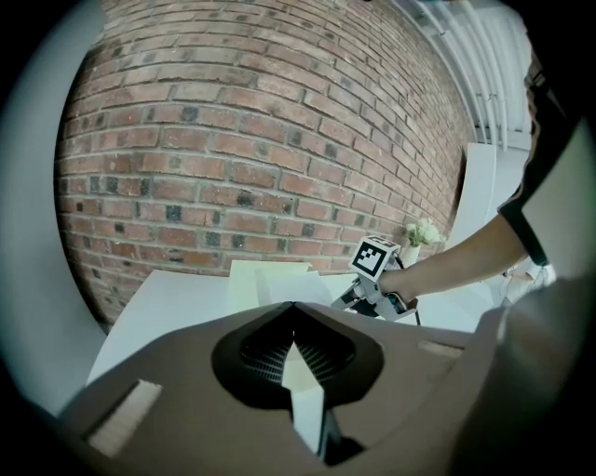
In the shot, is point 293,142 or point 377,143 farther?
point 377,143

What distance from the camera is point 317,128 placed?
12.41 inches

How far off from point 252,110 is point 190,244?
365 millimetres

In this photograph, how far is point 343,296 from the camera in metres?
0.279

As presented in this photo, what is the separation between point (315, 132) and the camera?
12.52 inches

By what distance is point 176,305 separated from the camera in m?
0.239

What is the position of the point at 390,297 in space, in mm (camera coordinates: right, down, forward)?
(179, 115, 222)

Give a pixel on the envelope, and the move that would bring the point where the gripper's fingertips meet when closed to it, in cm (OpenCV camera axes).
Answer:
[260, 277], offset (-10.3, 5.8, 25.4)

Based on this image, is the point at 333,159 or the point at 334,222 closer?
the point at 333,159

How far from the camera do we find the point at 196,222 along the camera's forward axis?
30.6 cm

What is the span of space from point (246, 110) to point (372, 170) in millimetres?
416

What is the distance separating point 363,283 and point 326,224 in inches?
9.09

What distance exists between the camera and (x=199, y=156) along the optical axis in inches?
10.06

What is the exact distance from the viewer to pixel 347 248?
1.663ft

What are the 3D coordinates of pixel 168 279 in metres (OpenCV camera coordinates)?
(-0.343, 0.117, 0.293)

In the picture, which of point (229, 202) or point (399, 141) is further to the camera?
point (399, 141)

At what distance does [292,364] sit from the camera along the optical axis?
0.188 metres

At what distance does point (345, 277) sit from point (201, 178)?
576 mm
